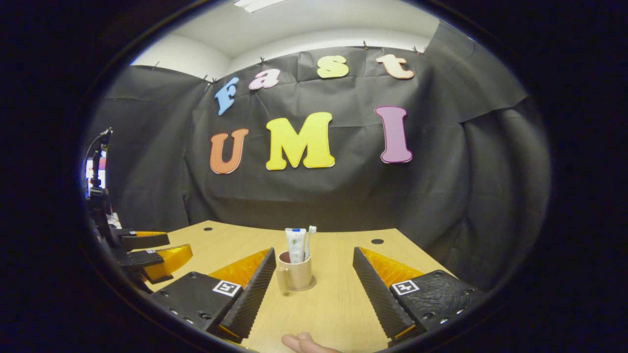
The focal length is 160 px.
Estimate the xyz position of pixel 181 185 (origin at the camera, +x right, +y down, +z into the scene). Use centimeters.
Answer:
(-104.2, 4.2, 88.1)

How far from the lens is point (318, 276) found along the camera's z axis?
359mm

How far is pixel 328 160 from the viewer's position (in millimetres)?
729

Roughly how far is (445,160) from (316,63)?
103.4 centimetres

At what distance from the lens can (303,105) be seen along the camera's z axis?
2.589ft

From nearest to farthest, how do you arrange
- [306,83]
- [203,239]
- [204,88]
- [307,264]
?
1. [307,264]
2. [203,239]
3. [306,83]
4. [204,88]

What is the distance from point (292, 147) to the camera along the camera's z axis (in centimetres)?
78.3

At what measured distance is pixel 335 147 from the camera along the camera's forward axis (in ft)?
2.367

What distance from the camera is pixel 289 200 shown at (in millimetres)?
765

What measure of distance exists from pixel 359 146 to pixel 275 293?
27.25 inches

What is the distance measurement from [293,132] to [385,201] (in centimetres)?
59.4

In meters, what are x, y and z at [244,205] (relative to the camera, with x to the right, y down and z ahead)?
(-0.402, 0.154, 0.808)

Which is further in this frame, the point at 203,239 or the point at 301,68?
the point at 301,68

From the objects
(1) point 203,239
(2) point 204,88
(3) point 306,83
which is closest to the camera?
(1) point 203,239

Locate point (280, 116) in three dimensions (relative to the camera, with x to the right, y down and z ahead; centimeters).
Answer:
(-20.4, -40.8, 81.4)

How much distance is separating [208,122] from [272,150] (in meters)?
0.724

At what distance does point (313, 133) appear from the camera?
2.483 feet

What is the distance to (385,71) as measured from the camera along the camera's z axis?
0.667 meters

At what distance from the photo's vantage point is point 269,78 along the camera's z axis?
866 mm

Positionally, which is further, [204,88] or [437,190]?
[204,88]

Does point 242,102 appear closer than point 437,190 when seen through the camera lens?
No

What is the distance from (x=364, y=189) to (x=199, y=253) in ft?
2.473

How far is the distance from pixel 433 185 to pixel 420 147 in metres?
0.207
